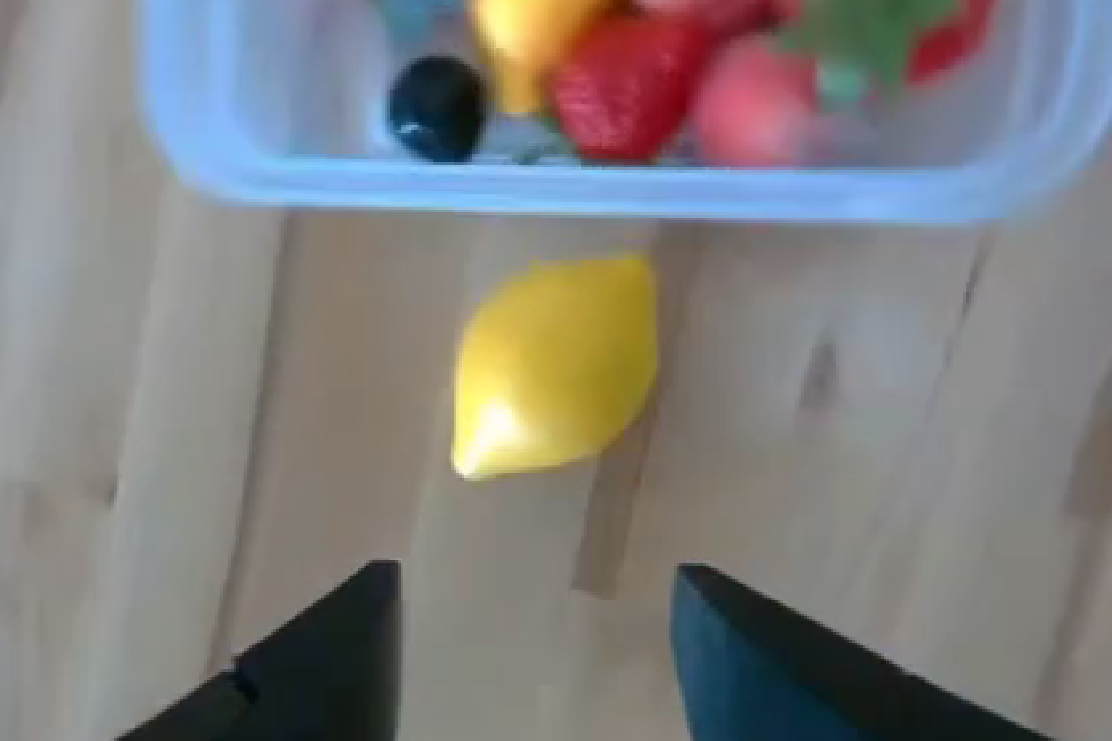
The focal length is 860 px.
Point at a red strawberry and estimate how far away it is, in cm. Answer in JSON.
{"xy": [622, 86], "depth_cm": 18.9}
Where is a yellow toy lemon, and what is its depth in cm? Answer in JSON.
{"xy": [556, 370], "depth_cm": 19.7}
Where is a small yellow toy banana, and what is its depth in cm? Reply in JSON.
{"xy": [540, 1], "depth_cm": 19.0}
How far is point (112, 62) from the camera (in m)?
0.241
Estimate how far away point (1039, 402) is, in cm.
20.4
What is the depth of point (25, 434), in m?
0.255
